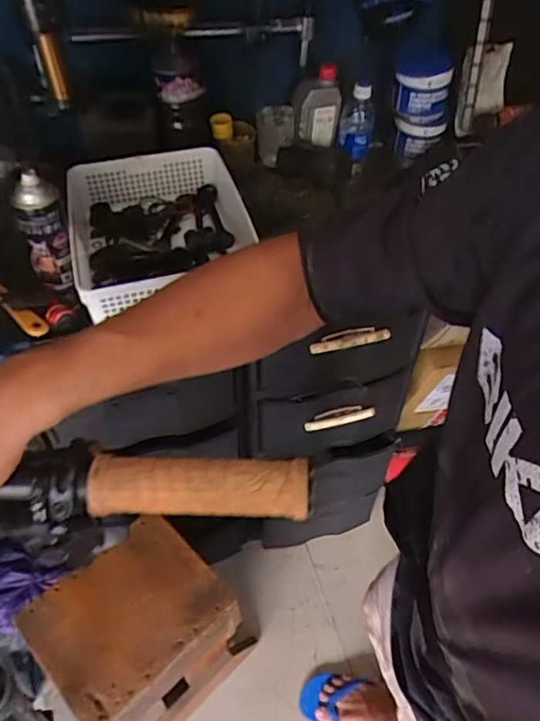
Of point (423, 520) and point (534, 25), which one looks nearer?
point (423, 520)

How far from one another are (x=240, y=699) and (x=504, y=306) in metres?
1.205

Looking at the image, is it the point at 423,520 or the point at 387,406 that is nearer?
the point at 423,520

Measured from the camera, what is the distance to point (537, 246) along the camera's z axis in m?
0.278

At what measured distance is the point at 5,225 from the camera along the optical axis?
0.858m

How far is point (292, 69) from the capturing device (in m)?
1.001

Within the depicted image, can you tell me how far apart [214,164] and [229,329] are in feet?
2.080

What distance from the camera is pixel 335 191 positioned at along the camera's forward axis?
1060mm

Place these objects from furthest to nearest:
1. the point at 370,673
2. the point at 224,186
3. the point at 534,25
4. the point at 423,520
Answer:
the point at 370,673, the point at 534,25, the point at 224,186, the point at 423,520

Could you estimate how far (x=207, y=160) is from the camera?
943mm

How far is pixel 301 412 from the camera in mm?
1055

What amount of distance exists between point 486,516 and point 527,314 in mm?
122

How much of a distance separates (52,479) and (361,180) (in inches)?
36.11

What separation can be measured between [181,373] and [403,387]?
786 millimetres

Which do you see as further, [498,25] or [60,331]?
[498,25]

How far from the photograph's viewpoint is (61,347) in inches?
13.68

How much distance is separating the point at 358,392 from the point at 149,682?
1.980ft

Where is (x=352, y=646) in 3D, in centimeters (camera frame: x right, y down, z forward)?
(19.4, 67.6, 134.7)

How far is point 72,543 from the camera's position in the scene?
358 millimetres

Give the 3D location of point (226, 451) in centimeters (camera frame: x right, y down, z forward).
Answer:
(-7.7, 16.0, 100.4)

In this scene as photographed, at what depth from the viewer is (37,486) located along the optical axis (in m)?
0.351

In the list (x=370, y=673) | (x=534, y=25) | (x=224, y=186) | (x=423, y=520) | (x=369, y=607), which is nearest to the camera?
(x=423, y=520)

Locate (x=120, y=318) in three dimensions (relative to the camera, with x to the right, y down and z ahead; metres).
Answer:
(-0.099, -0.028, 0.376)
